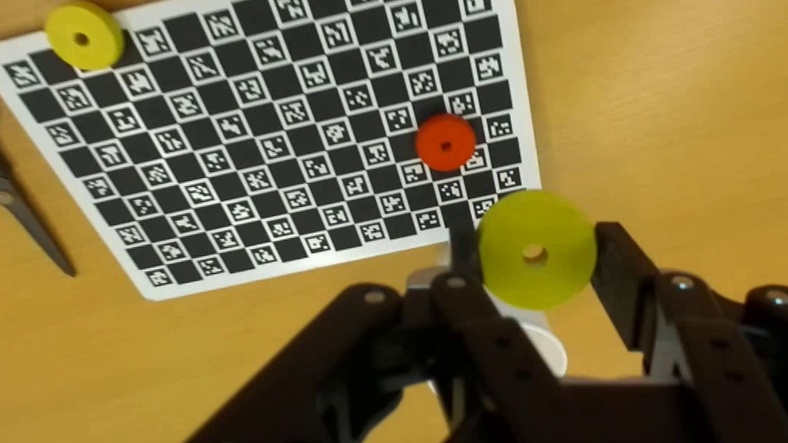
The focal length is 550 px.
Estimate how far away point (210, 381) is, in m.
0.496
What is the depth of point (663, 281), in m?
0.128
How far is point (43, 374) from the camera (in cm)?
47.0
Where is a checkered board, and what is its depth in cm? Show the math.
Pixel: (229, 146)
Endpoints: (63, 181), (522, 65)
Apparent size = √((522 − 63)² + (181 − 65)²) = 473 px
Actual size ≈ 29.8 cm
Distance = focal length × actual size ÷ apparent size = 550 × 29.8 ÷ 473 = 34.7 cm
